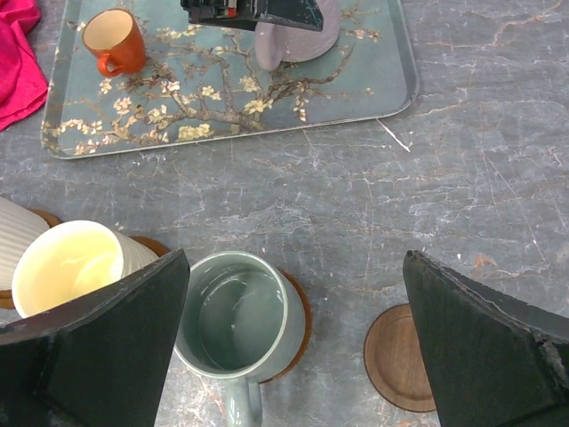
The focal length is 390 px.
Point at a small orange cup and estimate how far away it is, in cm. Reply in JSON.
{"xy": [116, 40], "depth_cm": 43.5}
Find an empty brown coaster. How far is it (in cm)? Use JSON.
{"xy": [395, 355], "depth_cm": 33.6}
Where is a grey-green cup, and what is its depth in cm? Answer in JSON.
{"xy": [239, 320], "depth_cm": 36.0}
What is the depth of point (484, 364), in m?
0.086
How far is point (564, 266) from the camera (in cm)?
35.2
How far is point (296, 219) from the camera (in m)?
0.398
